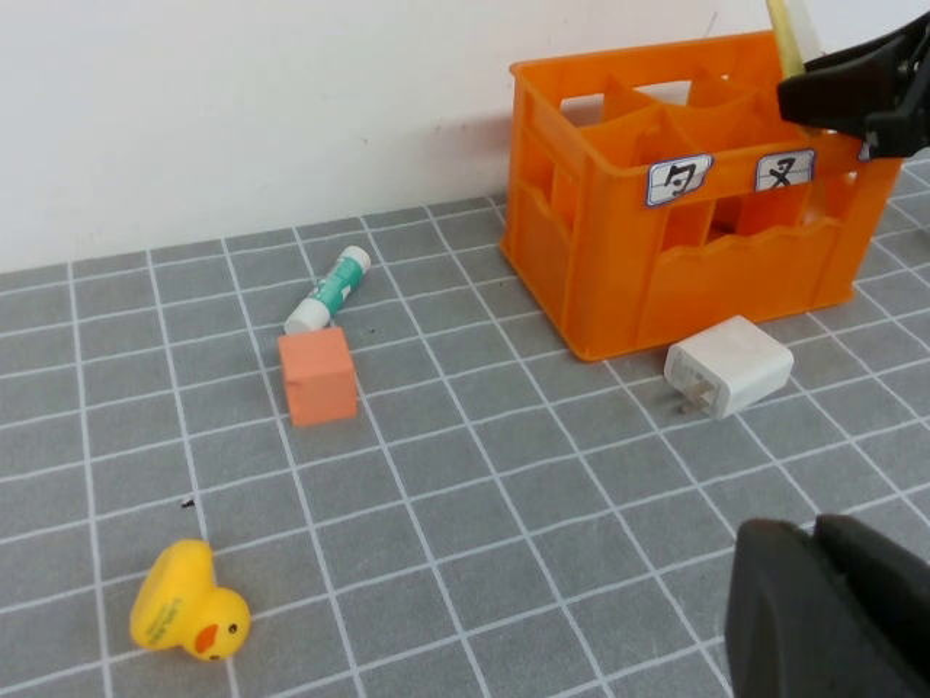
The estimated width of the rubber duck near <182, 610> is 4.4 cm.
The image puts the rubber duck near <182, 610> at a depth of 36.2 cm.
